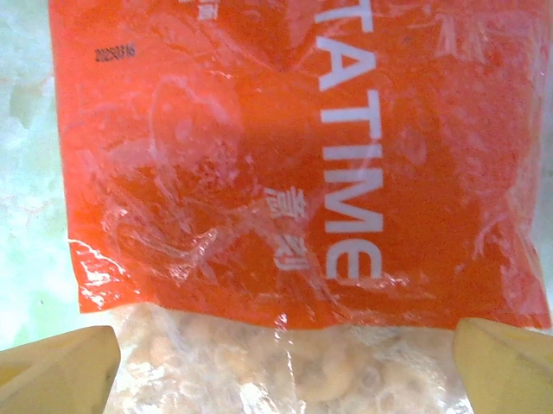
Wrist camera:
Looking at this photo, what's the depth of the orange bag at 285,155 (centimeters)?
9 cm
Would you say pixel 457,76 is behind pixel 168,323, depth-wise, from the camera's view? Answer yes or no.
no
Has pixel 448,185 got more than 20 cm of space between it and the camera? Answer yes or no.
no
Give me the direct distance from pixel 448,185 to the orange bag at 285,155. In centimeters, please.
4 cm
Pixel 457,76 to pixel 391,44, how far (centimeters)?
2 cm
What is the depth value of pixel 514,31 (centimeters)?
9 cm
